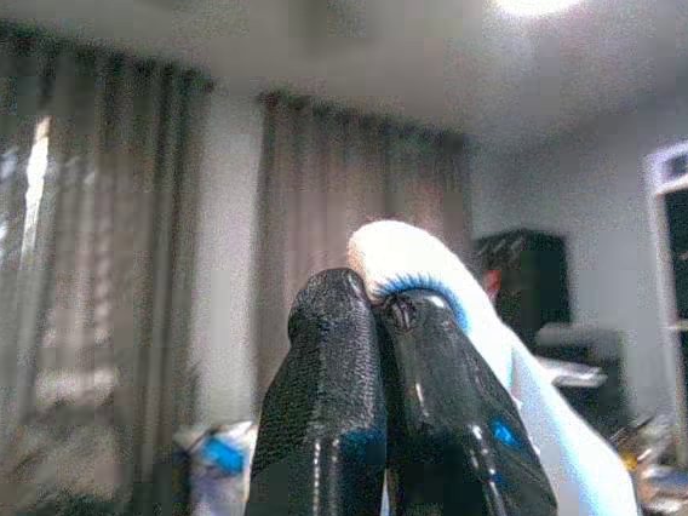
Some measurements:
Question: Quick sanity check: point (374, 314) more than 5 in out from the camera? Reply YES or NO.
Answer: NO.

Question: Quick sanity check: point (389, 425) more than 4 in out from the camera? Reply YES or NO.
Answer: NO.

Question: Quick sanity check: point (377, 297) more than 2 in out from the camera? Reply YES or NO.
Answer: YES.

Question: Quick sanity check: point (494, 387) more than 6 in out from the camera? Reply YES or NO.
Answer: NO.

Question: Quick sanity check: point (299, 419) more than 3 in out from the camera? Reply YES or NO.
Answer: NO.

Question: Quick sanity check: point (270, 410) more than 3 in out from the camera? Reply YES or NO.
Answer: NO.

